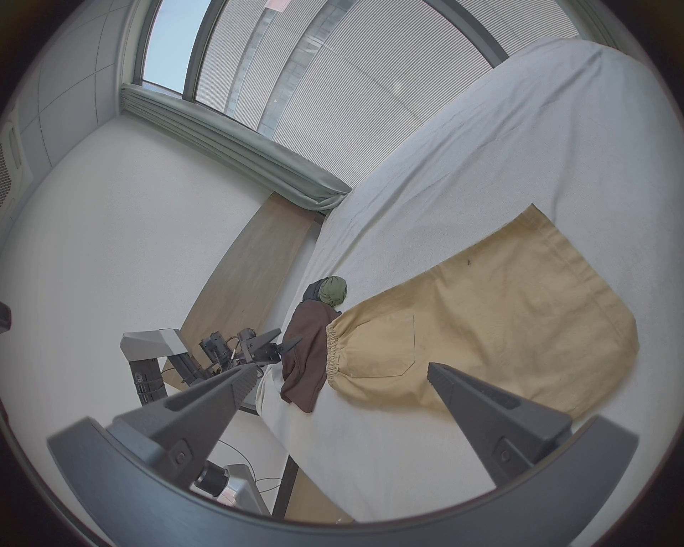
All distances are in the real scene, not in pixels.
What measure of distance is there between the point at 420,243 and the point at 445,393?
37.5 centimetres

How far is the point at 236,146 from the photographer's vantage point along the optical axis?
3.436 feet

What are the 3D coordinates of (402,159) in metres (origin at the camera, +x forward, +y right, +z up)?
(0.765, 0.288, 0.543)

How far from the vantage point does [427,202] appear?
0.439 meters

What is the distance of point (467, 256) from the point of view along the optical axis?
0.854 feet

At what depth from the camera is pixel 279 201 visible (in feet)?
4.327

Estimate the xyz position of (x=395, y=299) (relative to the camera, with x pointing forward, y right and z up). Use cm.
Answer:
(34.8, 10.6, -4.9)

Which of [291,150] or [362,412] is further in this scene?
[291,150]

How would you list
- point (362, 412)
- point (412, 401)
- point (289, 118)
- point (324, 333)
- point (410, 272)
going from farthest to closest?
point (289, 118) → point (324, 333) → point (410, 272) → point (362, 412) → point (412, 401)

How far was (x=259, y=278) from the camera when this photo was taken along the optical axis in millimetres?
1049

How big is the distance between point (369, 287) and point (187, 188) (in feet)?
4.678

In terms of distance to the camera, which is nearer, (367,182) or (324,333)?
(324,333)

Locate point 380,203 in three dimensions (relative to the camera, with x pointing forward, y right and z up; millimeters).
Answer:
(704, 158, 282)

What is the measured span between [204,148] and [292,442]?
1859 millimetres

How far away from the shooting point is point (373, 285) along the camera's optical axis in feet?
1.583

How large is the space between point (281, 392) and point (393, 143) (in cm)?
144.3

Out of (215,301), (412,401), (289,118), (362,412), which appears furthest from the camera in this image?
(289,118)

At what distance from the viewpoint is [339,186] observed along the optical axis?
1.309m

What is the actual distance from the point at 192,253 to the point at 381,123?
1403mm

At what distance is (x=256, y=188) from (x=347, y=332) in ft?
4.536

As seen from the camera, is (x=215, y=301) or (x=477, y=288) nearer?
(x=477, y=288)

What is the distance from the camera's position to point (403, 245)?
45.2 cm

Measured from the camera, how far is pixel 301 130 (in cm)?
107.3
